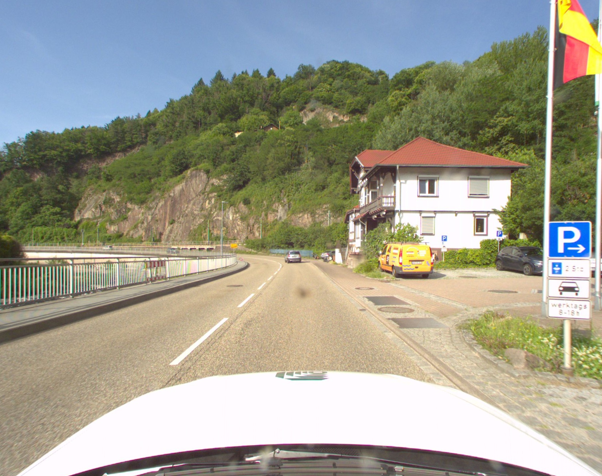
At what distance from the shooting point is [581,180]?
1861 cm

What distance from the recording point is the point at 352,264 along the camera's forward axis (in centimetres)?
2536

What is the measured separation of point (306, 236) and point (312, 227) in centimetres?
231

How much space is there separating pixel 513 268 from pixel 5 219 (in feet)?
215

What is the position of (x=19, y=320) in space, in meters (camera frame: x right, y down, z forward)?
(-5.86, 1.69, 6.46)

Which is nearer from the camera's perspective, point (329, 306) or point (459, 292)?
point (329, 306)

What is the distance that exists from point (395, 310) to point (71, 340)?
7.03 metres

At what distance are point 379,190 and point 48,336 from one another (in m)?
25.8

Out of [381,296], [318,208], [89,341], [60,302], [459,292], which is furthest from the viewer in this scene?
[318,208]

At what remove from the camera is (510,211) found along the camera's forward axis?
23785mm

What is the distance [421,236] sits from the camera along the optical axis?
23905 mm

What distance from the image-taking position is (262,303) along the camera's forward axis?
9877mm

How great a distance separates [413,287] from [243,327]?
8.76 metres

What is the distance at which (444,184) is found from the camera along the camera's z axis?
23.9m

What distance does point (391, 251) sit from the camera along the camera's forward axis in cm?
1803

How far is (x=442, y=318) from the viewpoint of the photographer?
7068 millimetres

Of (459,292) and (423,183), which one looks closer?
(459,292)

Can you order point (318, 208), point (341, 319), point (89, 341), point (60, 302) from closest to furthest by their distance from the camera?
point (89, 341) < point (341, 319) < point (60, 302) < point (318, 208)

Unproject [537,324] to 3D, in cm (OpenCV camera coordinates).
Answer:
(456, 164, 608)

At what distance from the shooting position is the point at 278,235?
68.2 metres

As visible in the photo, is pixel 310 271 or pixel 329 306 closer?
pixel 329 306

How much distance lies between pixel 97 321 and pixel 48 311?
1.28 meters

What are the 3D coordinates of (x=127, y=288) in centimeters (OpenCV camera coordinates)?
(-673, 197, 1218)
